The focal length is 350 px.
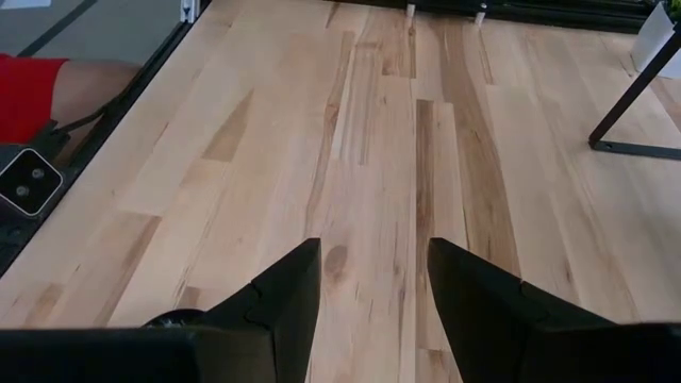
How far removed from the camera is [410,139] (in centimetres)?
37.1

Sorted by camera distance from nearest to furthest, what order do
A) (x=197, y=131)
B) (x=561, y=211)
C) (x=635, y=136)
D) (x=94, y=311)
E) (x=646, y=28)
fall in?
(x=94, y=311), (x=561, y=211), (x=197, y=131), (x=635, y=136), (x=646, y=28)

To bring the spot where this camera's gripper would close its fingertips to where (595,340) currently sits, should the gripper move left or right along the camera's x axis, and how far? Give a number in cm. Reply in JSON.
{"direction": "right", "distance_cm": 2.2}

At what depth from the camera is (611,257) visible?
11.73 inches

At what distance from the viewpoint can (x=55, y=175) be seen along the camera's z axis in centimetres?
29.4

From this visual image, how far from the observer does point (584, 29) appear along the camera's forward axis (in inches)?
21.13

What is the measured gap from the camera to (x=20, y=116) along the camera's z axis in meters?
0.359

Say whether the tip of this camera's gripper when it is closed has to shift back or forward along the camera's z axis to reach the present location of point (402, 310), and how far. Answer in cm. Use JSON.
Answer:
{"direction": "forward", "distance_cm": 15.3}

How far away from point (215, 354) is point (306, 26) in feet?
1.746

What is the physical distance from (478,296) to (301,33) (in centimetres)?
48.9

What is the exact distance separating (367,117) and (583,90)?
0.289 m

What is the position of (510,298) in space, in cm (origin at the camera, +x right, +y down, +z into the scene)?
(3.1, 2.1, 6.6)

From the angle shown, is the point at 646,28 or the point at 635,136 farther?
the point at 646,28

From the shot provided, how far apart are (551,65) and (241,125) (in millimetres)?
421

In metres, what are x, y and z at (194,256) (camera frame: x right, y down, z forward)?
(-0.124, 0.053, 0.279)

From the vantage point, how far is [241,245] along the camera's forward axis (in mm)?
287

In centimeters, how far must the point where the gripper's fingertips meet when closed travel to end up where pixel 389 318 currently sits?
16.9

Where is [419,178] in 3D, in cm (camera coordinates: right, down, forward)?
(7.1, -1.3, 34.0)

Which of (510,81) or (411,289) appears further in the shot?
(510,81)

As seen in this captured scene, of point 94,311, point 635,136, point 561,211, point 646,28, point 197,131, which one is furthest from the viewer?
point 646,28

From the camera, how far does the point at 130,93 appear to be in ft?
1.290

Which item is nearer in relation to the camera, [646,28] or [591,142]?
[591,142]

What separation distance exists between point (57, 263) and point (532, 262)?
386 millimetres

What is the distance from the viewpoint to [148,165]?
1.089 ft

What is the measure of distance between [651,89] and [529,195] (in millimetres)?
285

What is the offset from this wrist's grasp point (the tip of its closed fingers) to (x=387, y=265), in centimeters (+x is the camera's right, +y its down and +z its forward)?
(2.3, 4.2, 17.4)

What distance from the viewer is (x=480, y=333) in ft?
0.242
